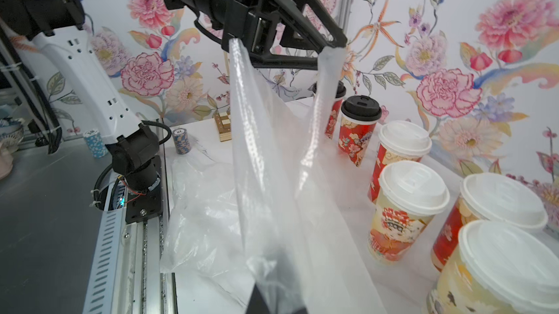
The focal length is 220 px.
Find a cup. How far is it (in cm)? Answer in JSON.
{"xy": [415, 193], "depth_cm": 29.3}
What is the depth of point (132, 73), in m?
0.696
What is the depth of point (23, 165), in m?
0.604
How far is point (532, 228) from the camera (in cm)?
26.1
